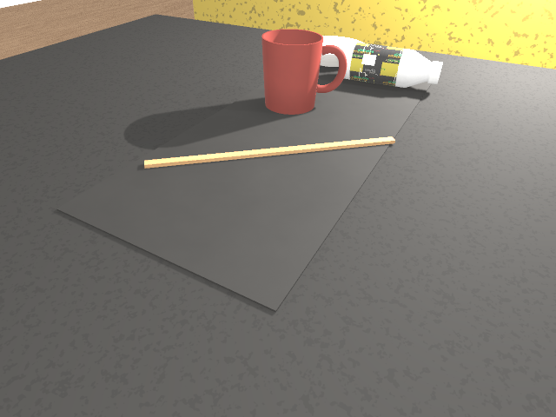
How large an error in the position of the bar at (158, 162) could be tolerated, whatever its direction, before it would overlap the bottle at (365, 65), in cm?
approximately 15.2 cm
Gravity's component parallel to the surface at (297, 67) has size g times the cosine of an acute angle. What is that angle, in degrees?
approximately 3 degrees
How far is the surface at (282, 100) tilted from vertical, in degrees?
approximately 3 degrees
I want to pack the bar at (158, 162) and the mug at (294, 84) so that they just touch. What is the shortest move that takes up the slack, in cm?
approximately 8.5 cm
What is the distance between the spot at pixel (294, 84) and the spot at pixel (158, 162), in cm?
approximately 18.9 cm
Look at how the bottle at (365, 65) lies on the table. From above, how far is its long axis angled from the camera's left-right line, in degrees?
approximately 22 degrees
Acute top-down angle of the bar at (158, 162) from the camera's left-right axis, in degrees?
approximately 13 degrees
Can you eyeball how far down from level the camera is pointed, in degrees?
approximately 38 degrees
